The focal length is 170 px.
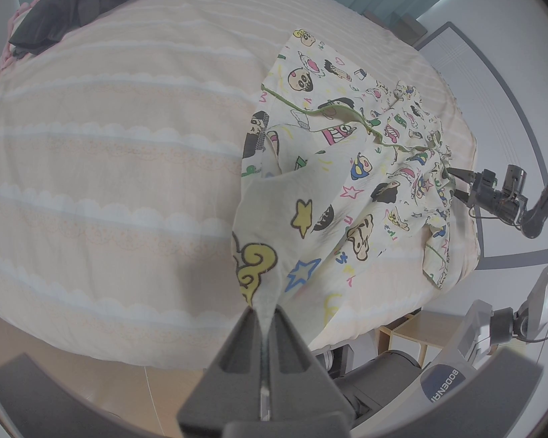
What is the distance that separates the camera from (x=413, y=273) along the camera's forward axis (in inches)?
9.32

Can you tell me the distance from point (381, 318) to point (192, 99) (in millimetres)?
369

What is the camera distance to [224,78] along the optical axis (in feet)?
0.537

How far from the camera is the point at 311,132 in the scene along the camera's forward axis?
191 mm

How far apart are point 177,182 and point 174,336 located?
13.2 cm

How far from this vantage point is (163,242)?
0.123 metres

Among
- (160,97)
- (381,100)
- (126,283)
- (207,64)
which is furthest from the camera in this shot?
(381,100)

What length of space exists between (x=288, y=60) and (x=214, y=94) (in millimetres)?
140

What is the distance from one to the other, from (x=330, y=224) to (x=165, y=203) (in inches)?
5.91

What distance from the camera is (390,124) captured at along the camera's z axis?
0.872ft

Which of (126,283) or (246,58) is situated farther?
(246,58)

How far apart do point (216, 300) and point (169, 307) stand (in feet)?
0.130

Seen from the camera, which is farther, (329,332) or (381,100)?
(381,100)

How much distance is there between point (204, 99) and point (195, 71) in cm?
5.2

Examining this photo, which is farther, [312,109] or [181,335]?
[312,109]

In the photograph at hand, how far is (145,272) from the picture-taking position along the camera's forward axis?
0.114 meters

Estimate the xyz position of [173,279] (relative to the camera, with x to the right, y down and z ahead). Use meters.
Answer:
(-0.080, 0.049, 0.122)

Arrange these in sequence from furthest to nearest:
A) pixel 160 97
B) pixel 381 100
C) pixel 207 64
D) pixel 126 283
pixel 381 100, pixel 207 64, pixel 160 97, pixel 126 283

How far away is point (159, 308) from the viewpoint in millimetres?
114

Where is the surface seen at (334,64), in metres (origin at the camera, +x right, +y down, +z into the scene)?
(0.123, -0.299, 0.255)

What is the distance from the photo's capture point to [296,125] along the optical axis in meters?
0.185

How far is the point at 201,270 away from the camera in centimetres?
13.1

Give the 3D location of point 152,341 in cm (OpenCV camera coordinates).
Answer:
(-10.1, 10.5, 10.7)
